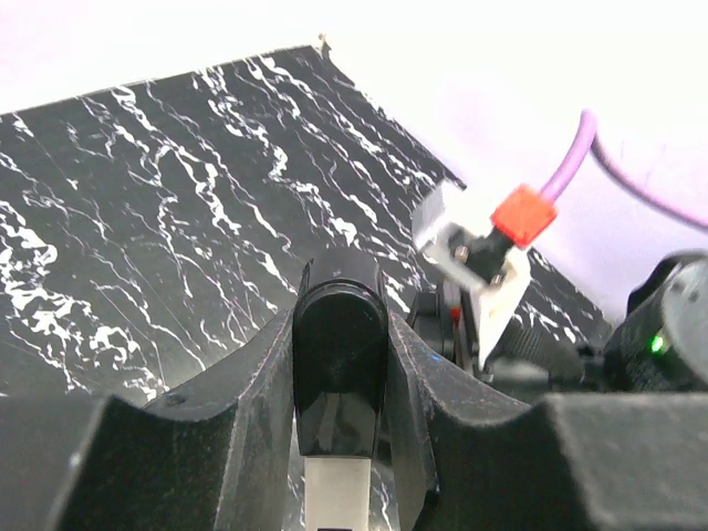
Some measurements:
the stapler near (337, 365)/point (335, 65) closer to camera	stapler near (337, 365)
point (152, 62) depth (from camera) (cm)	62.7
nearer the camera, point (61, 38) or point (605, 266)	point (61, 38)
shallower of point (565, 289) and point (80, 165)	point (80, 165)
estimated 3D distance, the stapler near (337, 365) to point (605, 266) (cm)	68.3
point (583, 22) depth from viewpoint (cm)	55.8
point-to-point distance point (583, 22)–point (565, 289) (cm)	37.5
